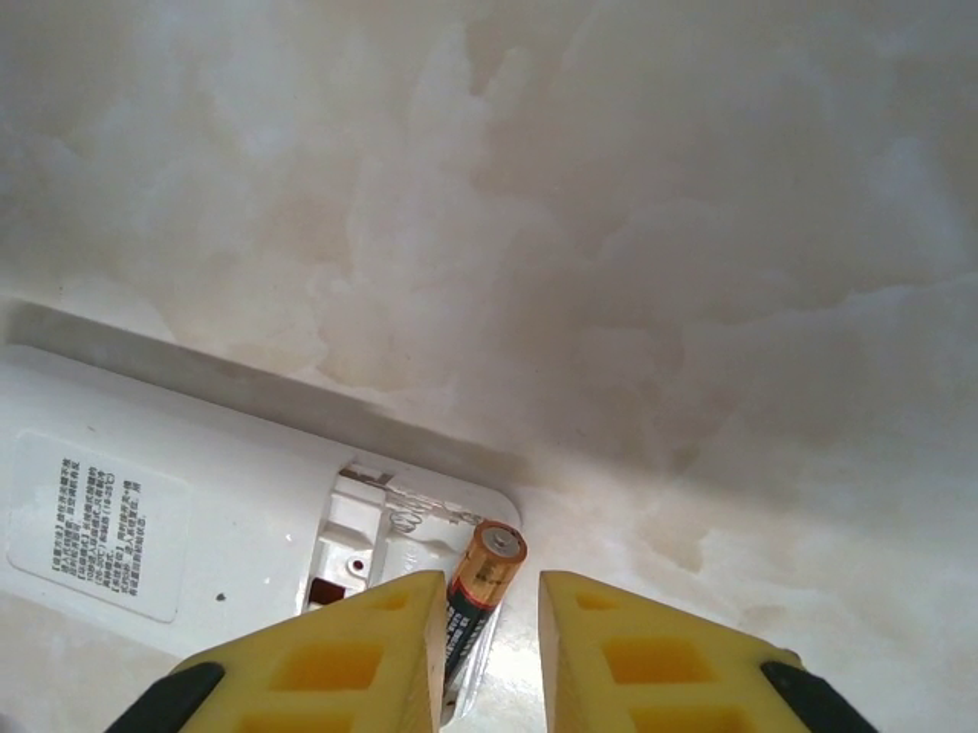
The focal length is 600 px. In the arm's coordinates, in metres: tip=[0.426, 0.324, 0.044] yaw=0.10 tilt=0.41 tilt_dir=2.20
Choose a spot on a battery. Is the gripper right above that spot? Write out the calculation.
Battery: pixel (494, 556)
Going straight down, the gripper lands at: (508, 566)
Error right in the picture ≈ -0.002 m
Error up in the picture ≈ 0.002 m
Picture right, in the arm's axes = (cos(yaw), sin(yaw)) = (cos(0.10), sin(0.10)) = (0.995, 0.100)
Picture up, in the arm's axes = (-sin(yaw), cos(yaw)) = (-0.100, 0.995)
Move = error right × picture right + error up × picture up = -0.002 × (0.995, 0.100) + 0.002 × (-0.100, 0.995) = (-0.002, 0.002) m
Goal = tip + move = (0.426, 0.324) + (-0.002, 0.002) = (0.424, 0.326) m
Length of the move = √((-0.002)² + 0.002²) = 0.003 m
Lined up (within 0.02 m)? 0.003 < 0.02, so yes
